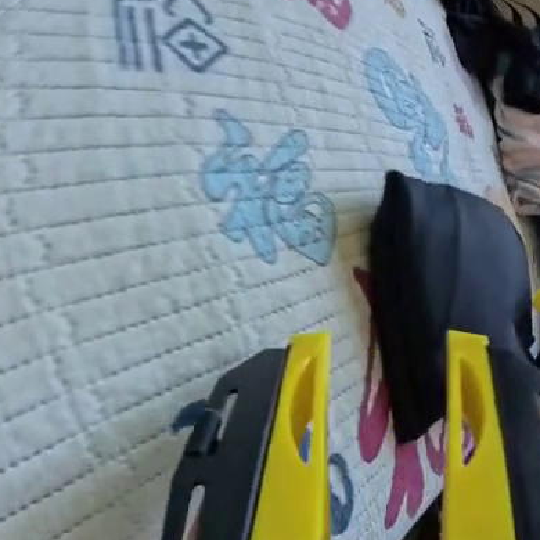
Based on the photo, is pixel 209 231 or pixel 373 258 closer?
pixel 209 231

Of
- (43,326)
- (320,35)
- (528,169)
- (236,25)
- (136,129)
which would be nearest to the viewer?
(43,326)

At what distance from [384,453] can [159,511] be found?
0.517ft

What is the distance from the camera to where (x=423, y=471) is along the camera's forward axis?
266 millimetres

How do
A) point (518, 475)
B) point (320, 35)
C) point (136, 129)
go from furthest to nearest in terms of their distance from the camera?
1. point (320, 35)
2. point (136, 129)
3. point (518, 475)

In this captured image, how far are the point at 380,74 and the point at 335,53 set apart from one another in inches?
2.78

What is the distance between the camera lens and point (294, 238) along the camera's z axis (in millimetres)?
230

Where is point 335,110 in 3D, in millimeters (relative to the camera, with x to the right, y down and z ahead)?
(44, -123, 286)

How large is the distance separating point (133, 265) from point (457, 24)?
2.450 feet

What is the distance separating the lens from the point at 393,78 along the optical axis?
369 mm

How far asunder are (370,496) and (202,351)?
147 millimetres

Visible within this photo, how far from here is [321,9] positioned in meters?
0.31

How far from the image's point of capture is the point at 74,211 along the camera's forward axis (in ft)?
0.51

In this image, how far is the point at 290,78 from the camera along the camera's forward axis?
259mm

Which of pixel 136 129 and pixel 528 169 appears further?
pixel 528 169

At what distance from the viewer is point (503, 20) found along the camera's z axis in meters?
0.62

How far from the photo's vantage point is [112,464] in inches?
5.54

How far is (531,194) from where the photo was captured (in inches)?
24.83

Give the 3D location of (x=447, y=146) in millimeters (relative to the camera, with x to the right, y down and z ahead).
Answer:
(208, -159, 434)

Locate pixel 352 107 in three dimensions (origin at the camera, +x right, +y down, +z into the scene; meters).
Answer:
(0.060, -0.134, 0.302)

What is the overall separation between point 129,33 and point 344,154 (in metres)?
0.17

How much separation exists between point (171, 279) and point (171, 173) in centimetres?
5.0

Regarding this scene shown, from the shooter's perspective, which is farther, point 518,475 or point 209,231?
point 209,231
